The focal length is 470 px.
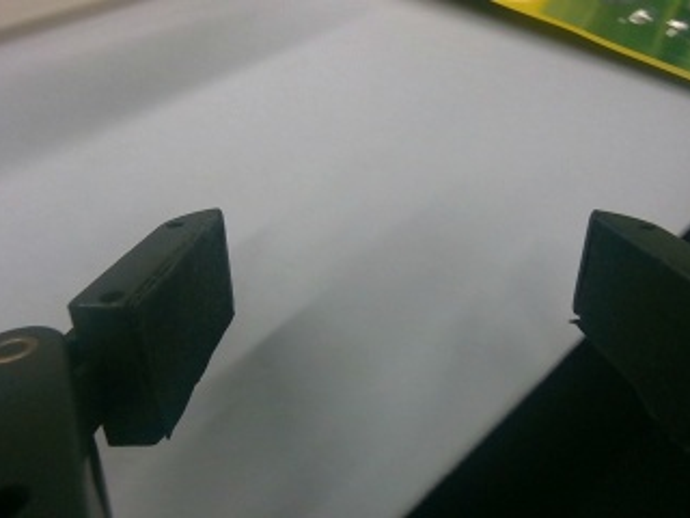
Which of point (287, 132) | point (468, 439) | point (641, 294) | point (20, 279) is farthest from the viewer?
point (287, 132)

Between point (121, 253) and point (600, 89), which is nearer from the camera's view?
point (121, 253)

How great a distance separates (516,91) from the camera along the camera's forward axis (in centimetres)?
15.6

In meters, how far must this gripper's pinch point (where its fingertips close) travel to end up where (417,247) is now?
0.019

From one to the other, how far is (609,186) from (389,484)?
0.105m

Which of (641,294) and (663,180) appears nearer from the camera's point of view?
(641,294)

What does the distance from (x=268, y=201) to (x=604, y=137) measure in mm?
108

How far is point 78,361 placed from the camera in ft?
0.230

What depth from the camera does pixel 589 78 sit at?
160 millimetres

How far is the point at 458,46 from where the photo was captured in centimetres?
16.9

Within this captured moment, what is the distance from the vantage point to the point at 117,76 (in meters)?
0.161

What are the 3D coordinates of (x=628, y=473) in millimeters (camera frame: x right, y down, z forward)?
(60, 46, 95)

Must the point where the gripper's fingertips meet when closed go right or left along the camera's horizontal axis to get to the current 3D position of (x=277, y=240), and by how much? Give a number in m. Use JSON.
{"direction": "left", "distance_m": 0.030}

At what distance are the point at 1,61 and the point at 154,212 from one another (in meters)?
0.090

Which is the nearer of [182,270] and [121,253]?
[182,270]

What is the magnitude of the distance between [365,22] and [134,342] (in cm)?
15.2

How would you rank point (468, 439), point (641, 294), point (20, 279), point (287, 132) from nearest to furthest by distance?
point (641, 294), point (468, 439), point (20, 279), point (287, 132)

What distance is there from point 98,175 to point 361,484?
11.1cm

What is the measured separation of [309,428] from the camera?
10.1 cm

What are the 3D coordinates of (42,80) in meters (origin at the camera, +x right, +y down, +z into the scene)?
(-0.099, -0.059, 0.160)

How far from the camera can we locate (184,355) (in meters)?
0.082

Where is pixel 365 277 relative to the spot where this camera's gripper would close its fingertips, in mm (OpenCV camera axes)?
(-6, 9, 13)

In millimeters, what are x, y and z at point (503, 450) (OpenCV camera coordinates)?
(34, 41, 99)

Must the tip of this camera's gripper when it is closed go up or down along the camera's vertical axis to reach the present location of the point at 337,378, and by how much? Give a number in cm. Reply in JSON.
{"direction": "down", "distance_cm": 3.2}

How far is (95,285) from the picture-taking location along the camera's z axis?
0.239ft

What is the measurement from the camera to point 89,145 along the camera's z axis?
144 millimetres

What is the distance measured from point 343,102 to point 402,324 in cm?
8.0
